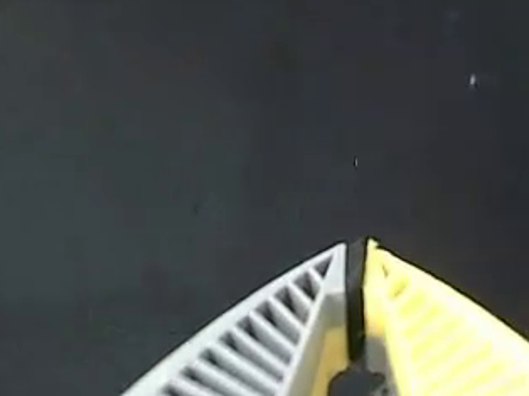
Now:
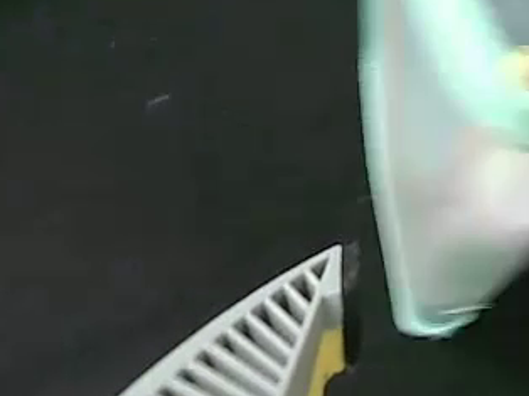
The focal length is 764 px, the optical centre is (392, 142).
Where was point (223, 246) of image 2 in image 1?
[512, 236]
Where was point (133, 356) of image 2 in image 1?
hidden
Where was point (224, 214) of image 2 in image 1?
[519, 206]
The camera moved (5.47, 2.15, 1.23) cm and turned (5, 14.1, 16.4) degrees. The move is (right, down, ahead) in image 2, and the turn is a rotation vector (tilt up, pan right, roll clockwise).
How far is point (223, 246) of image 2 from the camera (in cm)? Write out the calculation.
Same point in image 1: (512, 236)
Lens distortion: small
Without the rotation = (512, 236) rotated by (-5, -14.1, -16.4) degrees = (357, 291)
Shift in x = 357 - 223 = 134 px
Pixels from centre = 357 - 392 = -35 px
Depth = (focal length × move right - pixels from centre × move ahead) / shift = (764 × 5.47 - (-35) × 1.23) / 134 = (4179.08 - (-43.05)) / 134 = 4222.13 / 134 = 31.5 cm
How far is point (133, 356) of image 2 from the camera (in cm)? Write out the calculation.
Same point in image 1: hidden, so can't triangulate
Depth by eye ≈ 29.4 cm
